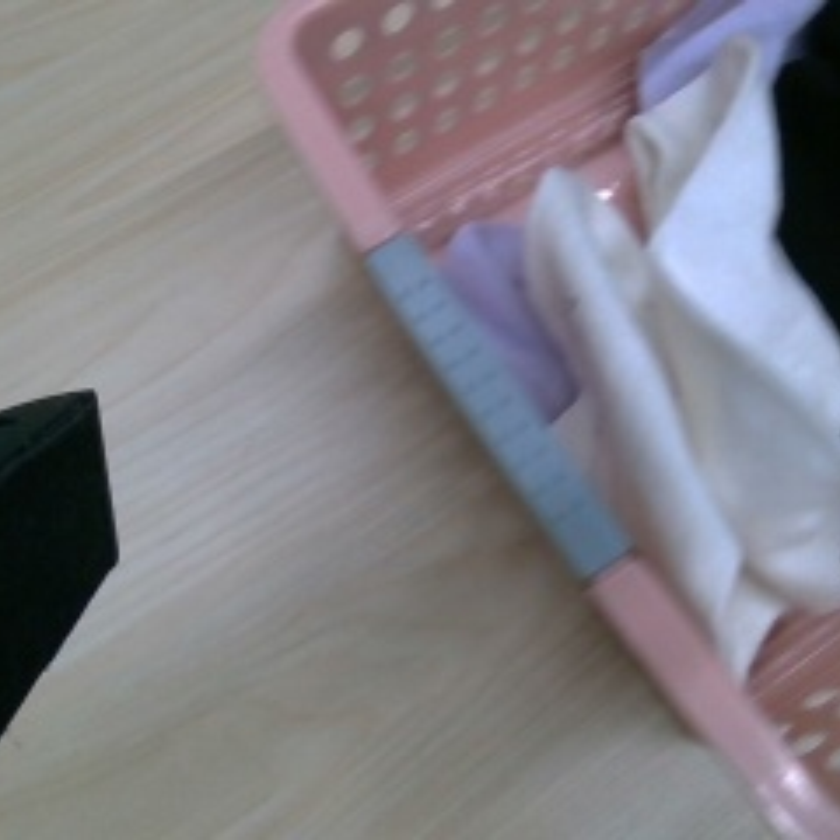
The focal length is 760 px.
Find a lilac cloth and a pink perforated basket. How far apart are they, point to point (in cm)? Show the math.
Lilac cloth: pixel (481, 267), depth ≈ 23.2 cm
Pink perforated basket: pixel (439, 96), depth ≈ 22.6 cm
Offset in the image plane ≈ 5.2 cm
Depth offset = 23.2 - 22.6 = 0.6 cm
Total distance = √(offset in the image plane² + depth offset²) = √(5.2² + 0.6²) = 5.2 cm
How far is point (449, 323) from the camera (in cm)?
15.2
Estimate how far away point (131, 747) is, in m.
0.21
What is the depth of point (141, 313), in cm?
24.4
